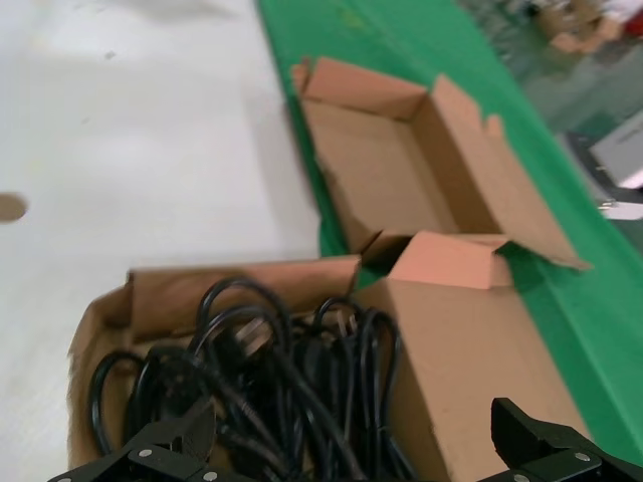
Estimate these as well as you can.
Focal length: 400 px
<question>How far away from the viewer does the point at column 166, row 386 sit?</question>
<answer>About 24.0 centimetres.</answer>
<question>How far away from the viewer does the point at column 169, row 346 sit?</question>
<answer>About 24.0 centimetres.</answer>
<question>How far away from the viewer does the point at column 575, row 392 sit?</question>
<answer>About 42.2 centimetres.</answer>
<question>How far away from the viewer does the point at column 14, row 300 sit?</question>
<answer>About 25.4 centimetres.</answer>
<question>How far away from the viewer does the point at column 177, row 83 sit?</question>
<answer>About 42.2 centimetres.</answer>
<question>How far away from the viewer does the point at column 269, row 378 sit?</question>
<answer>About 25.6 centimetres.</answer>
